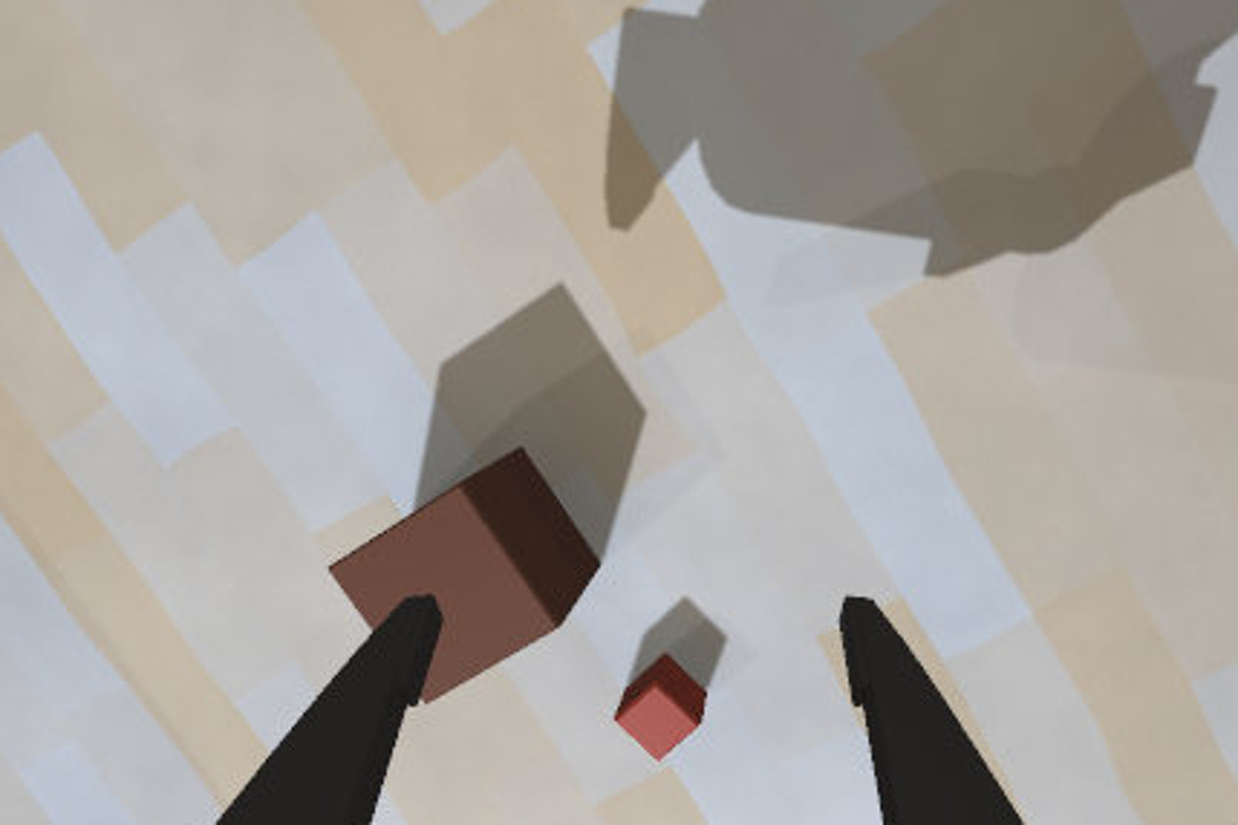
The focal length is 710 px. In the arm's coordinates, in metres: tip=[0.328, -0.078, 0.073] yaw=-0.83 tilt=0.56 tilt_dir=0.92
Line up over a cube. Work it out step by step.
Cube: at (662, 708)
Going straight down, the gripper lands at: (685, 506)
Gap right in the image ≈ -0.004 m
Gap up in the image ≈ -0.053 m
Image right, in the arm's axes = (cos(yaw), sin(yaw)) = (cos(-0.83), sin(-0.83)) = (0.675, -0.738)
Image up, in the arm's axes = (-sin(yaw), cos(yaw)) = (0.738, 0.675)
Move = gap right · image right + gap up · image up = -0.004 · (0.675, -0.738) + (-0.053) · (0.738, 0.675) = (-0.042, -0.033) m
New position = tip + move = (0.328, -0.078) + (-0.042, -0.033) = (0.286, -0.111) m
Length of the move = √((-0.042)² + (-0.033)²) = 0.053 m
Lined up already (within 0.02 m)? 0.053 ≥ 0.02, so no
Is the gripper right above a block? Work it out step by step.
Block: at (477, 569)
Going straight down, the gripper lands at: (685, 506)
Gap right in the image ≈ -0.045 m
Gap up in the image ≈ -0.005 m
Image right, in the arm's axes = (cos(yaw), sin(yaw)) = (cos(-0.83), sin(-0.83)) = (0.675, -0.738)
Image up, in the arm's axes = (-sin(yaw), cos(yaw)) = (0.738, 0.675)
Move = gap right · image right + gap up · image up = -0.045 · (0.675, -0.738) + (-0.005) · (0.738, 0.675) = (-0.034, 0.030) m
New position = tip + move = (0.328, -0.078) + (-0.034, 0.030) = (0.294, -0.048) m
Length of the move = √((-0.034)² + 0.030²) = 0.045 m
Lined up (within 0.02 m)? 0.045 ≥ 0.02, so no
